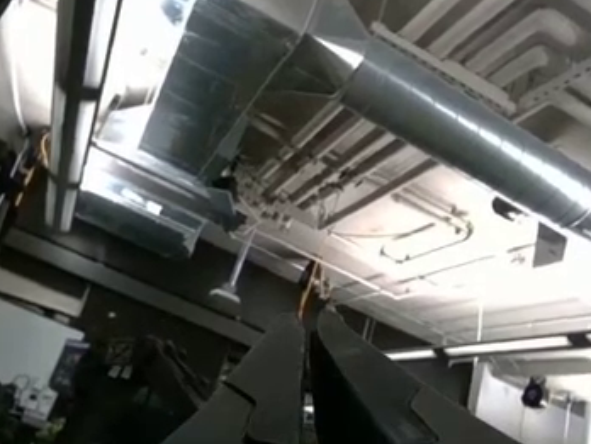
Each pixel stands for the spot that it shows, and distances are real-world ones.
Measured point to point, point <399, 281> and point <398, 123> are 2.47 m apart.
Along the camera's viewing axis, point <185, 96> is 3.04 m out.
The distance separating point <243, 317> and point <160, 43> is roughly 3.01 m.
